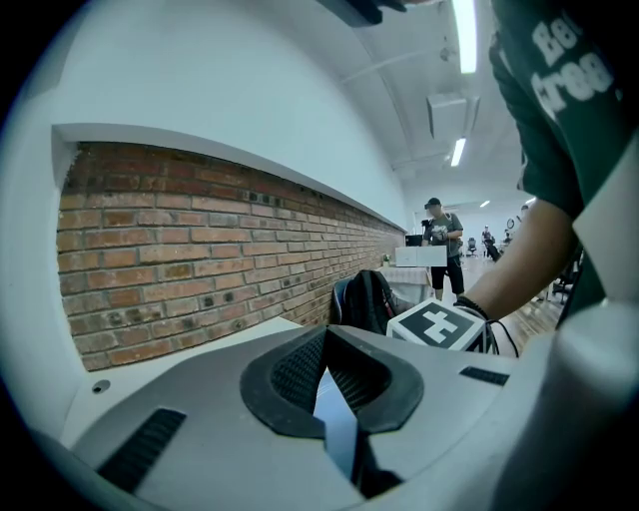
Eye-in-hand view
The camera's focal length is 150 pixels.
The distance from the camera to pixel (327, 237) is 104.0 centimeters.
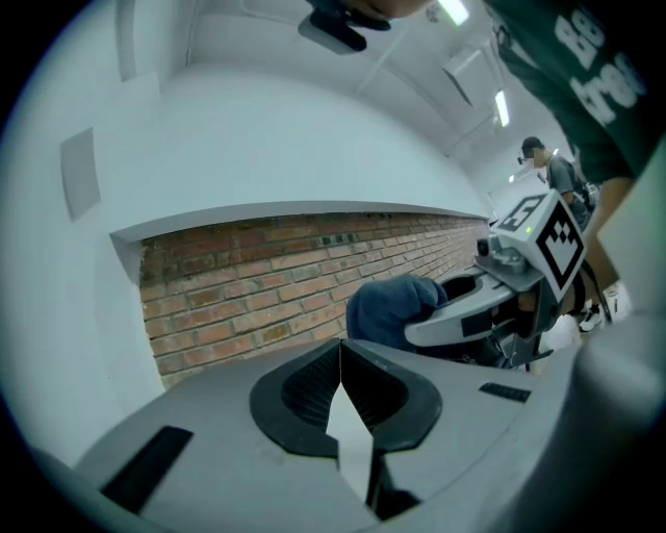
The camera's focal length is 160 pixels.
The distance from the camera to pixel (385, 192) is 75.3 centimeters.
